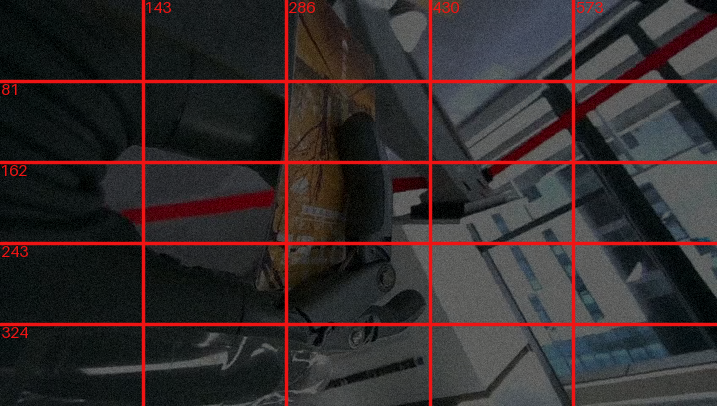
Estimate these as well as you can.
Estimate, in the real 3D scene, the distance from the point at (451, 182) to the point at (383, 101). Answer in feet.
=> The distance of the point at (451, 182) from the point at (383, 101) is about 1.4 feet.
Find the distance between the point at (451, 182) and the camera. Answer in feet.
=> From the look of it, the point at (451, 182) is 4.1 feet from the camera.
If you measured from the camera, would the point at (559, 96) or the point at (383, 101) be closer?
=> When the point at (559, 96) and the point at (383, 101) are compared by distance to the camera, the closer is the point at (383, 101).
